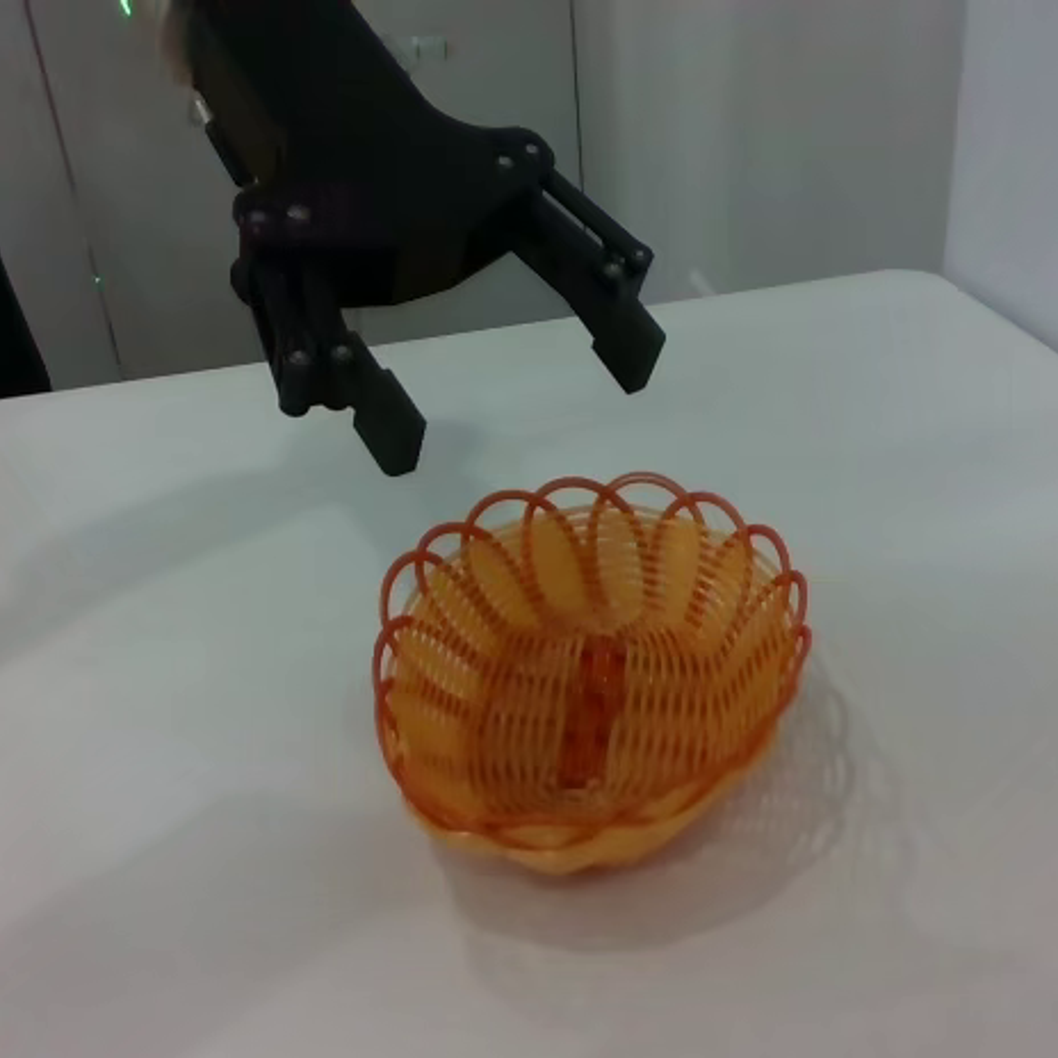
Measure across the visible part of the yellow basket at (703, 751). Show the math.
Physical size ~ 13.7 cm
Edges: (375, 688), (802, 659)
Size in pixels = sqrt((802 - 375)**2 + (688 - 659)**2) = 428 px
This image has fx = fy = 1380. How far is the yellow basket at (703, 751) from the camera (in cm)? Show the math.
Depth = focal length * physical size / size in pixels = 1380 * 13.7 / 428 = 44.2 cm
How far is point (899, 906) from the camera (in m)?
0.410
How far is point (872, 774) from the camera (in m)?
0.461
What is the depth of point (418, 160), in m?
0.332
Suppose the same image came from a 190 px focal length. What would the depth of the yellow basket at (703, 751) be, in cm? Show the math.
Depth = focal length * physical size / size in pixels = 190 * 13.7 / 428 = 6.1 cm
